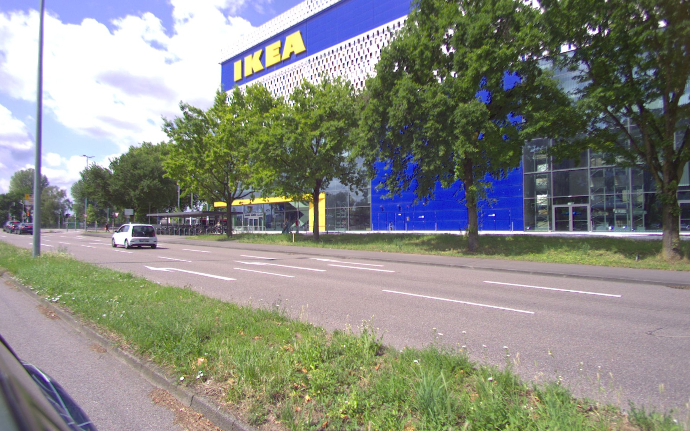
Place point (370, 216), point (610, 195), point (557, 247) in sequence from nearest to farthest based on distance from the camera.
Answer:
1. point (557, 247)
2. point (610, 195)
3. point (370, 216)

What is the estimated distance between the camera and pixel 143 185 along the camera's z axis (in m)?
46.1

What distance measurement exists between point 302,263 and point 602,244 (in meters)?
15.7

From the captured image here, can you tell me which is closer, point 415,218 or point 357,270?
point 357,270

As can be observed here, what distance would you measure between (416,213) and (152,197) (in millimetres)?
34037

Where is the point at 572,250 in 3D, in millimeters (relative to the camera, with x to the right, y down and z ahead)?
(11312, 1727, 17432)

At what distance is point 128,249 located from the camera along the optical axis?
20236 mm

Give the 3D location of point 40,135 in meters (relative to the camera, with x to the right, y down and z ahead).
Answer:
(-9.88, -2.51, 11.84)

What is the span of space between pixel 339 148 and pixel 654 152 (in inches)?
624

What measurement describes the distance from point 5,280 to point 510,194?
34.5 m

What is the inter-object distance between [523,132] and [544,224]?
64.0 ft

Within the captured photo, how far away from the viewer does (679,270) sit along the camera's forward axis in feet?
40.0

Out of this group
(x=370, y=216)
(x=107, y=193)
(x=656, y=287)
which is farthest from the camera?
(x=107, y=193)

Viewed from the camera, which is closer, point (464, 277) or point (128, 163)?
point (464, 277)

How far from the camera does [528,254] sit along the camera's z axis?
56.8 ft

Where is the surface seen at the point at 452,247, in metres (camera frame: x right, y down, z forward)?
(6.82, 1.96, 21.64)

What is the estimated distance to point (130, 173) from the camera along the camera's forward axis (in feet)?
152

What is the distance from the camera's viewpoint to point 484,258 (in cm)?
1661

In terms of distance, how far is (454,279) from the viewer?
34.8ft

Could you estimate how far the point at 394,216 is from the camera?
41.0 meters

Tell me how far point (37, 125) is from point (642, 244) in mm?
25831

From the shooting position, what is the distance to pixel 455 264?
14.9 m

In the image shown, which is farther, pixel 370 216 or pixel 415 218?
pixel 370 216
